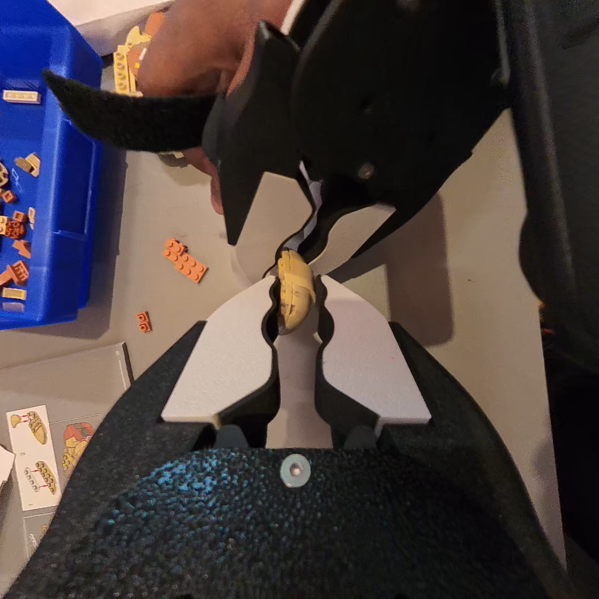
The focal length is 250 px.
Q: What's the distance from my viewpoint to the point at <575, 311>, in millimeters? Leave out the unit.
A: 34
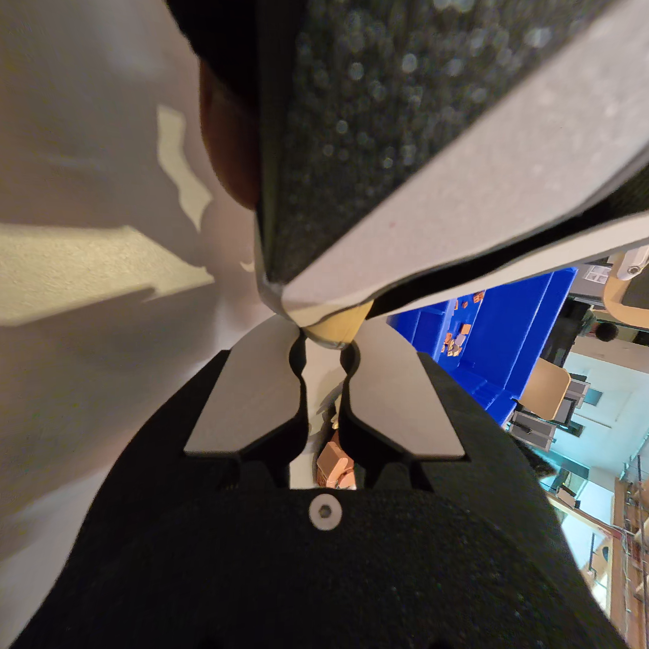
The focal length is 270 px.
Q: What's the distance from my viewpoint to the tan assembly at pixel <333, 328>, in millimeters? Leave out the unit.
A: 89
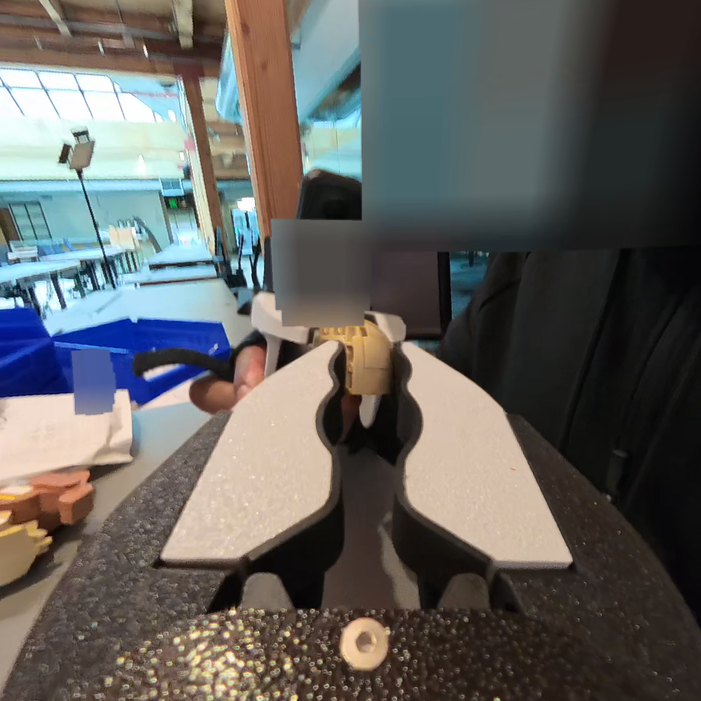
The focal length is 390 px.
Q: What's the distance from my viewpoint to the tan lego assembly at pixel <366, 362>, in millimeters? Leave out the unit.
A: 123
